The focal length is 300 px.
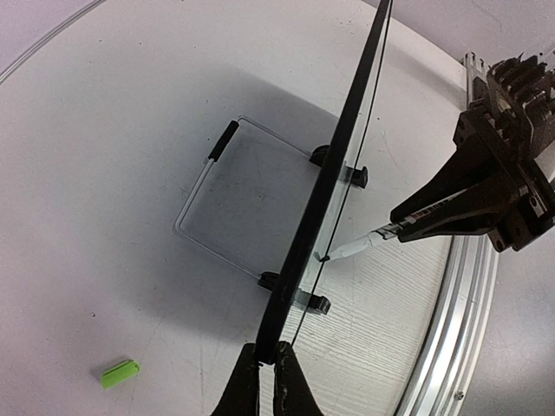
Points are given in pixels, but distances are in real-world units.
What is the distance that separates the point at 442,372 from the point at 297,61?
1.544 feet

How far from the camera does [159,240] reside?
0.917 feet

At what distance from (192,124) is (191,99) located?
1.61 inches

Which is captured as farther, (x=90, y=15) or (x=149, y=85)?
(x=90, y=15)

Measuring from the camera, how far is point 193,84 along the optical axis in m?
0.36

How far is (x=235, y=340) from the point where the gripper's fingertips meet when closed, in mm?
185

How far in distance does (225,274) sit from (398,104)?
36.7 centimetres

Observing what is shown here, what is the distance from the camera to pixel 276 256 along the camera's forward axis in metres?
0.30

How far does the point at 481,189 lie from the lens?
14.8 cm

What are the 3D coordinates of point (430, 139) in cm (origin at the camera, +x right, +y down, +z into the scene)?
(25.3, -10.0, 41.1)

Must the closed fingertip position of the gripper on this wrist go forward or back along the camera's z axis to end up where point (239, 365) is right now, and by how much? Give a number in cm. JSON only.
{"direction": "back", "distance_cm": 1.7}

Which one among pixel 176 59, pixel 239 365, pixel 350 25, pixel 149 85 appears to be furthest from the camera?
pixel 350 25

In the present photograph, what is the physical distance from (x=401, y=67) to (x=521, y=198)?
0.42 metres

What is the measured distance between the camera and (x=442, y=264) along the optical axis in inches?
13.05

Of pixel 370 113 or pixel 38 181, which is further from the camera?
pixel 370 113

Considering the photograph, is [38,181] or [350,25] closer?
[38,181]

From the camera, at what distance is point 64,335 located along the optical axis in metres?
0.22

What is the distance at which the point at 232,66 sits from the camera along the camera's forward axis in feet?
1.26

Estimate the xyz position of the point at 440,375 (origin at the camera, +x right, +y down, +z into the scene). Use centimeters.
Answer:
(20.2, 20.4, 26.7)

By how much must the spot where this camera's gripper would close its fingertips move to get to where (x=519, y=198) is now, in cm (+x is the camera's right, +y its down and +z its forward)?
(15.1, -5.5, 4.1)

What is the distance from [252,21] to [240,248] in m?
0.38

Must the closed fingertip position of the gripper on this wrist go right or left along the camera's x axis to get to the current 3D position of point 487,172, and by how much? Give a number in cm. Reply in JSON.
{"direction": "right", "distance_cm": 14.3}

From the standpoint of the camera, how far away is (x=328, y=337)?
0.28 meters

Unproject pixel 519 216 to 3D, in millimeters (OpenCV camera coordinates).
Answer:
(171, 9, 152)

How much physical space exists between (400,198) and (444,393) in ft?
0.84

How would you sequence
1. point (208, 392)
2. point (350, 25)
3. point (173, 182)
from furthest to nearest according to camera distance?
point (350, 25) → point (173, 182) → point (208, 392)

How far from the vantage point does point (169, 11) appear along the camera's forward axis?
1.367 feet
